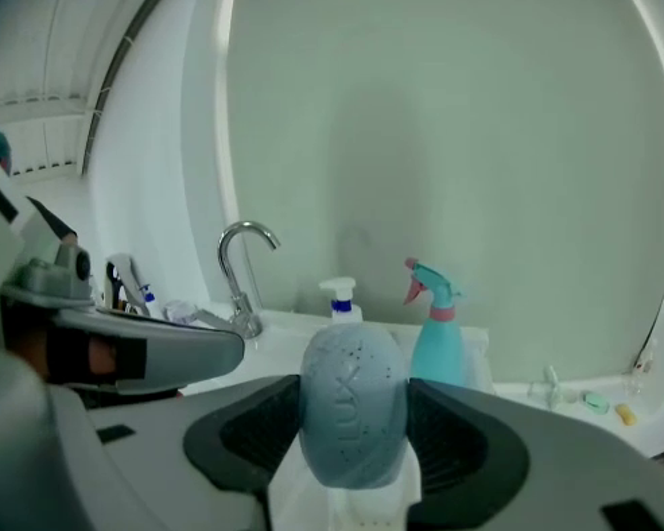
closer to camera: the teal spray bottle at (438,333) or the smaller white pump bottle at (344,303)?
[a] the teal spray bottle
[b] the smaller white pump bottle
a
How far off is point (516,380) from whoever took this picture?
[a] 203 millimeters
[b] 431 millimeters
b
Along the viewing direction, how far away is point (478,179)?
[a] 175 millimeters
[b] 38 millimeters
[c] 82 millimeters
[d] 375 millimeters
d
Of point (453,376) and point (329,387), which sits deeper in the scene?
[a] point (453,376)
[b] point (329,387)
a
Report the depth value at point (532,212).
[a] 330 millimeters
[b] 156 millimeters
a
